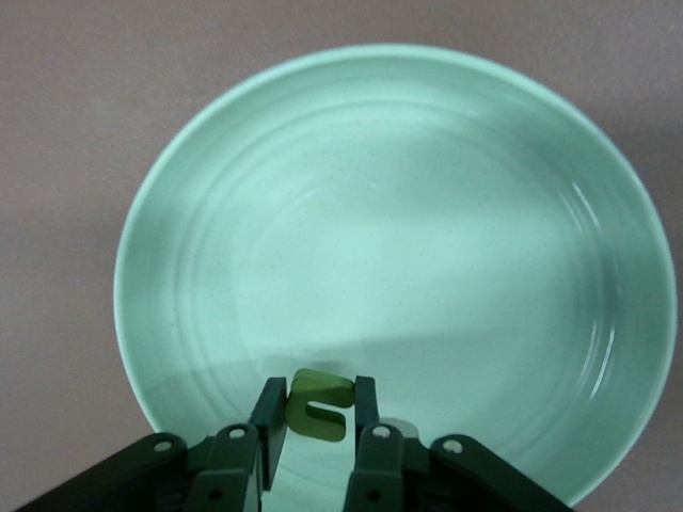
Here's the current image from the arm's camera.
- the depth at the small green lowercase letter seen at (300, 411)? Measure in millimetres.
- 150 millimetres
- Verify: pixel (459, 271) has smaller depth from the camera than pixel (1, 349). Write 1 for yes and 0 for no.
- 1
- Determine whether pixel (361, 91) is located at a distance greater than 200 millimetres from the camera. Write 1 for yes and 0 for no.
- 0
- farther from camera: pixel (317, 486) or pixel (535, 319)?
- pixel (317, 486)
- Pixel (125, 113) is how far from the camera? Measure in millimetres.
- 163 millimetres
- Q: distance between the small green lowercase letter seen at (300, 411) and pixel (317, 486)? Measure in millimetres.
- 64 millimetres
